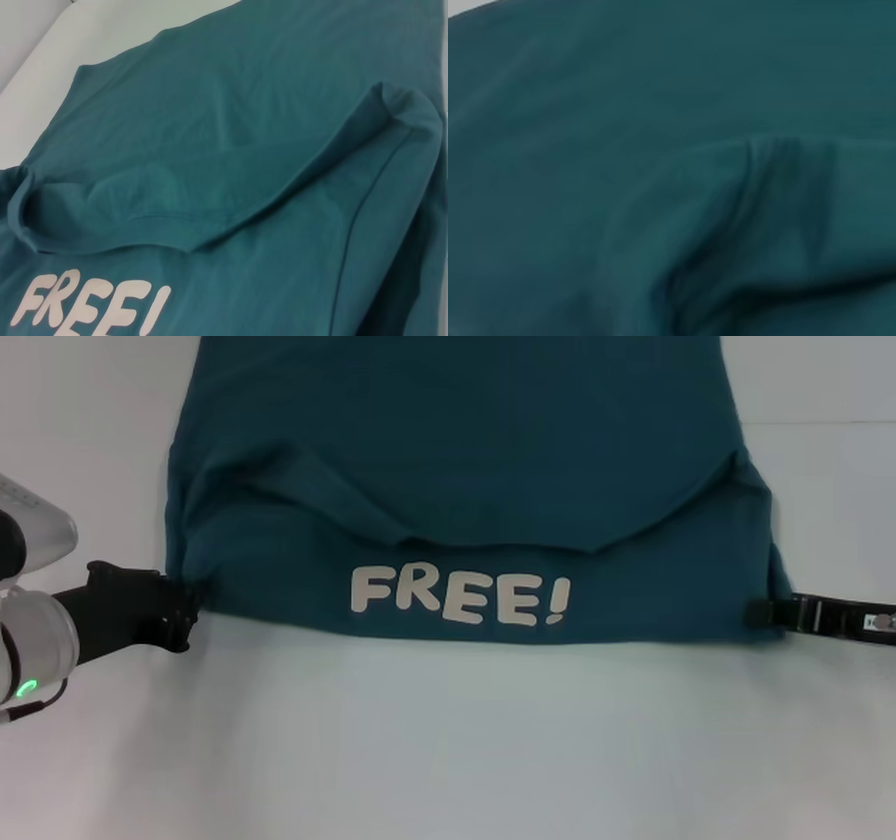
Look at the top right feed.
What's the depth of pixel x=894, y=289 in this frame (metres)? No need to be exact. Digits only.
0.30
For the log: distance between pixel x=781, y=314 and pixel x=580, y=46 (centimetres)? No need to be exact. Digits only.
21
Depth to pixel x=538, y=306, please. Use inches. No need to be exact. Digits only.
13
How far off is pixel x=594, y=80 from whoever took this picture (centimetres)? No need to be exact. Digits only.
44
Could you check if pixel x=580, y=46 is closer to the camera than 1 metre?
Yes.
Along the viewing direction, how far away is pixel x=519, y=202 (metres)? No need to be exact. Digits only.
0.37
